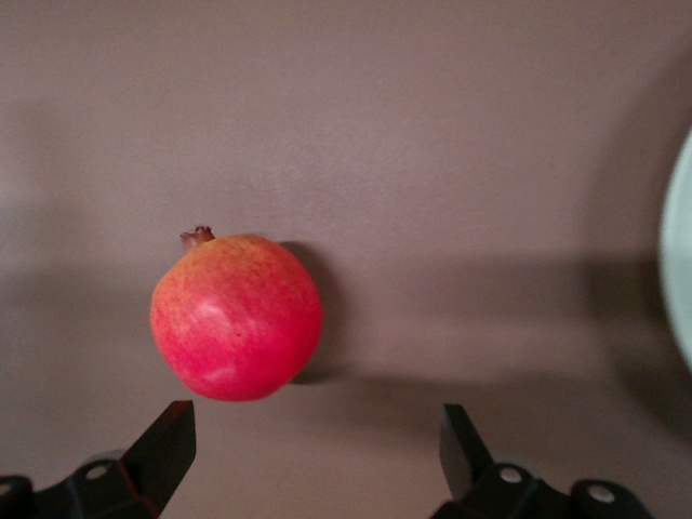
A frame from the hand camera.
Give the up/down error between the gripper's forward axis and the green plate at (676, 226), measured in the wrist camera view. Answer: 7.3 cm up
What horizontal-and-vertical displacement aligns the gripper with the pomegranate at (236, 314)? Answer: 3.5 cm to the left; 3.7 cm up
Is the green plate at (676, 226) on the gripper's right or left side? Answer: right
